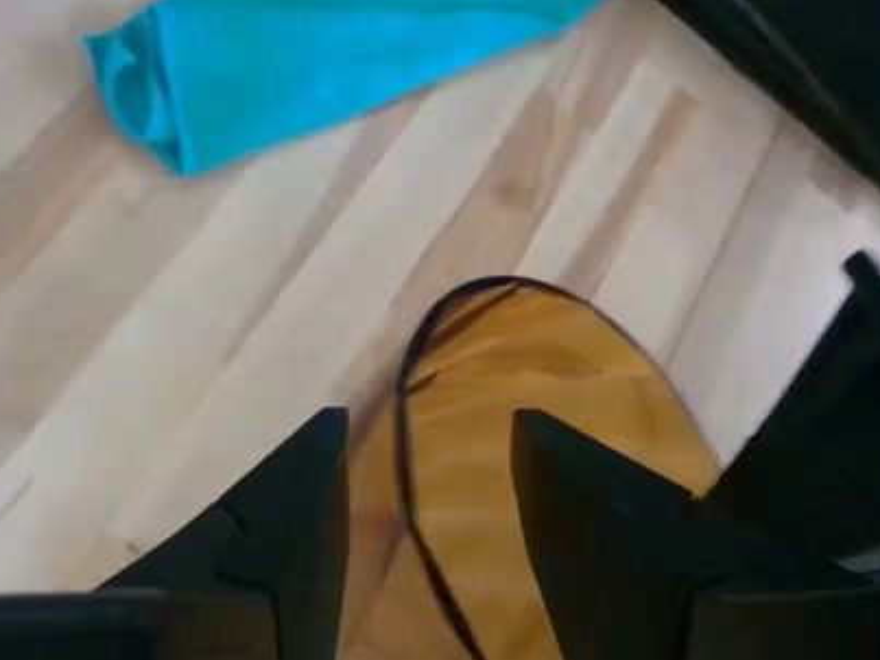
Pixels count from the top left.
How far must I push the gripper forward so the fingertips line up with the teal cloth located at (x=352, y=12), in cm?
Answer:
~29 cm.
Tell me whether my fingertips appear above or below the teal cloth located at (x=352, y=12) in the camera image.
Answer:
Below.
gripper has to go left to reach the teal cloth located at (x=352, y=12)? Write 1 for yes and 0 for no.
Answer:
1
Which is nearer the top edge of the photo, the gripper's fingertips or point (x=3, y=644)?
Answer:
The gripper's fingertips.
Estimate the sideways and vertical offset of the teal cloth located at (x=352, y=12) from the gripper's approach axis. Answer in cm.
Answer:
Left: 3 cm and up: 8 cm.
